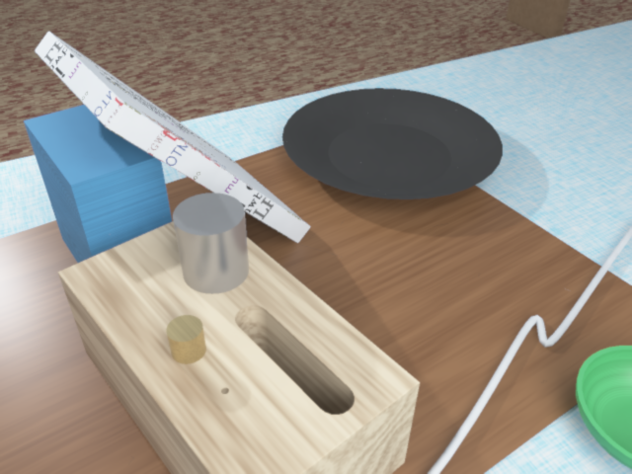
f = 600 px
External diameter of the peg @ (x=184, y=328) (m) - 0.019 m
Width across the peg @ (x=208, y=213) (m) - 0.041 m
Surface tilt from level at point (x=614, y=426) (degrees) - 0 degrees
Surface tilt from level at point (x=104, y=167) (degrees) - 0 degrees
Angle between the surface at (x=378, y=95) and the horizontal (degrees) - 28 degrees
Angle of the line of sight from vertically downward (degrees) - 51 degrees
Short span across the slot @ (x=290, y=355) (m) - 0.020 m
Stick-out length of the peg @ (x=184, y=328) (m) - 0.018 m
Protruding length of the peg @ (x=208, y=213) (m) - 0.045 m
